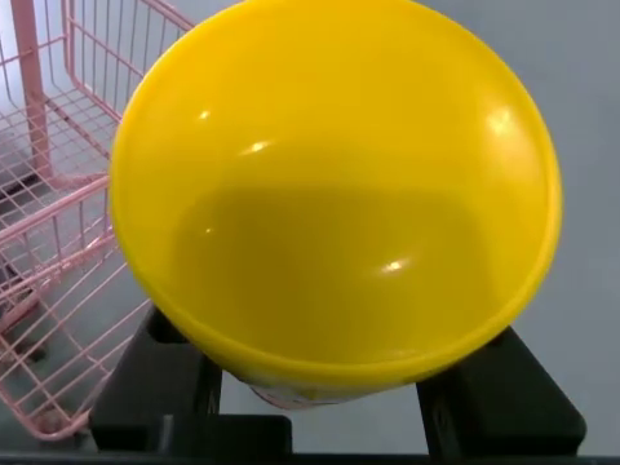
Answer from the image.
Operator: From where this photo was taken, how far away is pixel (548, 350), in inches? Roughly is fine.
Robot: It's roughly 50 in from the lens.
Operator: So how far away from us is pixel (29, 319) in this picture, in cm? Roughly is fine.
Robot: Somewhere near 94 cm.
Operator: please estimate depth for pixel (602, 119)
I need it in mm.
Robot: Approximately 2010 mm.
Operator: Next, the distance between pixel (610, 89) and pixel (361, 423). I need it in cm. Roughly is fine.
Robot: ~206 cm
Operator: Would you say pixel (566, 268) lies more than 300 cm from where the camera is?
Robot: no
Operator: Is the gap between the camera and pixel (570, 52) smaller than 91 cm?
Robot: no
